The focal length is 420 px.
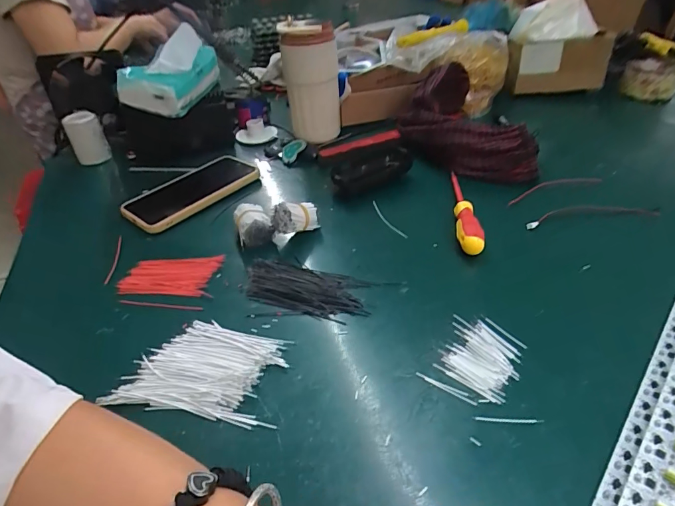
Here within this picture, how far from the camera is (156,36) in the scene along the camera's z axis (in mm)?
1141

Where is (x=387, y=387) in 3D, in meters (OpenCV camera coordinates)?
(0.037, 0.100, 0.314)

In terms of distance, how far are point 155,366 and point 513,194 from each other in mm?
435

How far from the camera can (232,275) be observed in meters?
0.423

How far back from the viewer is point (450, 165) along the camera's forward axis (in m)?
0.549

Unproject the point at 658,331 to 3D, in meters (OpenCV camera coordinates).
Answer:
(0.261, 0.063, 0.344)

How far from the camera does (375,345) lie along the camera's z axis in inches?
13.51

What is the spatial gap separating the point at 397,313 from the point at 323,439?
5.11 inches

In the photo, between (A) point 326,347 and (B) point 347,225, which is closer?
(A) point 326,347

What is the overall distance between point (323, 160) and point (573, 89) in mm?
481

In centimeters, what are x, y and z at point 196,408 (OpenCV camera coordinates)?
(-10.1, 11.2, 30.5)

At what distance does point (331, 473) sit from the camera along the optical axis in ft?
0.875

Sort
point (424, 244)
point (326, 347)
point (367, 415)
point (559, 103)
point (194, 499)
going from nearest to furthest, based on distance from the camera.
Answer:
point (194, 499), point (367, 415), point (326, 347), point (424, 244), point (559, 103)

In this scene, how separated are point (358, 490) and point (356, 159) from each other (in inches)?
16.09

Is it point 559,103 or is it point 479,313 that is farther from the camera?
point 559,103

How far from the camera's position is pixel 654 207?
47.9 centimetres

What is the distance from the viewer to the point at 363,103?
659mm

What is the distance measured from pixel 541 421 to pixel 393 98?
53.9cm

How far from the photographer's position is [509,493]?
0.825 feet

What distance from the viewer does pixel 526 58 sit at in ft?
2.331

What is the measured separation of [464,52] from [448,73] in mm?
88

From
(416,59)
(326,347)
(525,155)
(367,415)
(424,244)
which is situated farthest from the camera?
(416,59)
